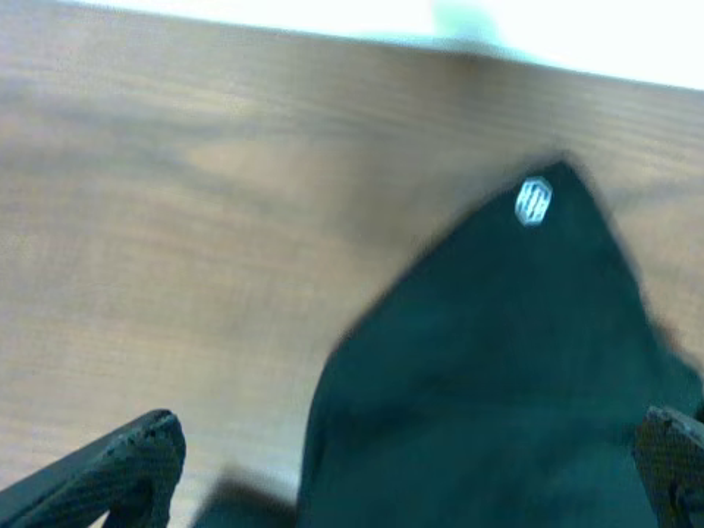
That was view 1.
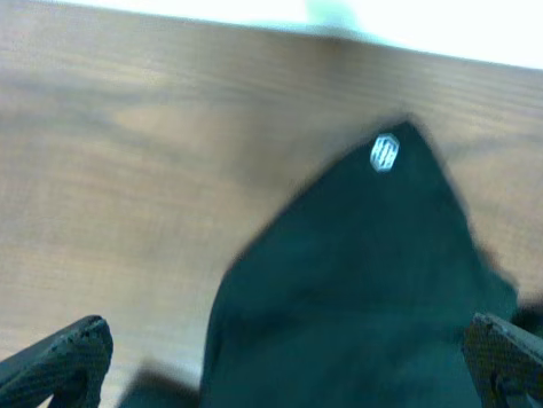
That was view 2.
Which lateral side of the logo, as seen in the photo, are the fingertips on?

left

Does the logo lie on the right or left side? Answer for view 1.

right

